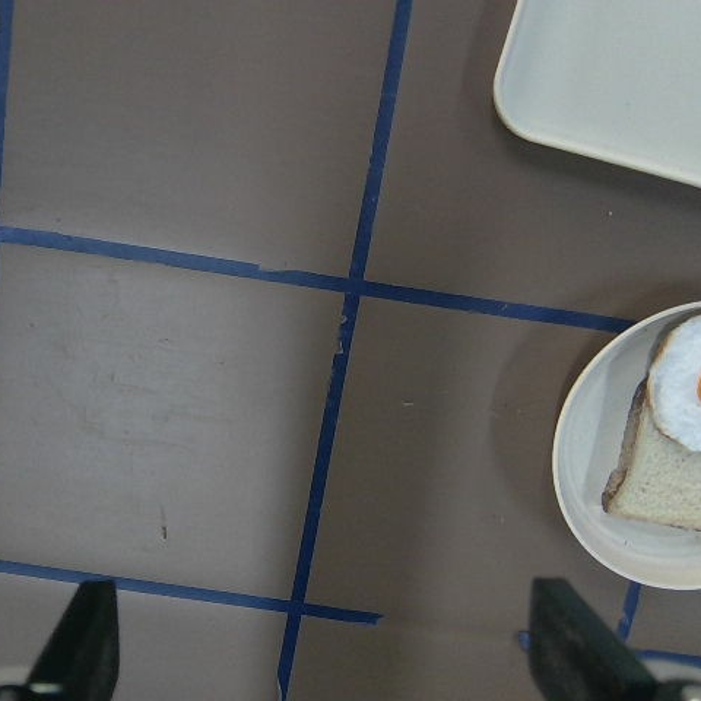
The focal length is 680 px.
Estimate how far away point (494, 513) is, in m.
0.479
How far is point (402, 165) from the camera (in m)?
0.431
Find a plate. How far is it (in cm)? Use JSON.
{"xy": [659, 555], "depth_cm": 47.3}
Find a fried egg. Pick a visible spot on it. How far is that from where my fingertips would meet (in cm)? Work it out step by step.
Where the fingertips would meet: at (317, 595), depth ≈ 16.0 cm
Fried egg: at (688, 376), depth ≈ 42.8 cm
Ahead = object depth - fingertip depth = 42.8 - 16.0 = 26.8 cm
Right of the fingertips ≈ 25.5 cm
Down from the fingertips ≈ -4.2 cm
Straight-line distance = sqrt(ahead^2 + right^2 + down^2) = sqrt(26.8^2 + 25.5^2 + (-4.2)^2) = 37.2 cm
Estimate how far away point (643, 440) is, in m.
0.446
